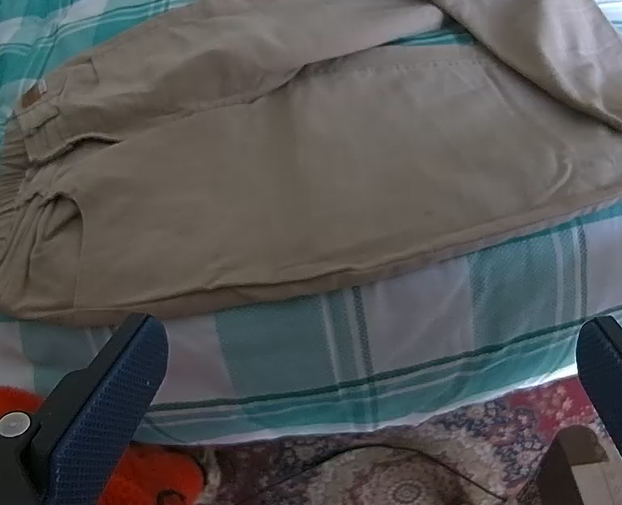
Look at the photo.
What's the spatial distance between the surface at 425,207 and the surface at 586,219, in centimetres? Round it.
12
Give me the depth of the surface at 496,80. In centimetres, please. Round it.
42
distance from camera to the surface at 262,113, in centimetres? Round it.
43
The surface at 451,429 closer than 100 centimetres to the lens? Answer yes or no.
yes
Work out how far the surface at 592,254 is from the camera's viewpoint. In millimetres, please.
328
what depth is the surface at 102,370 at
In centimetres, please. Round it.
9
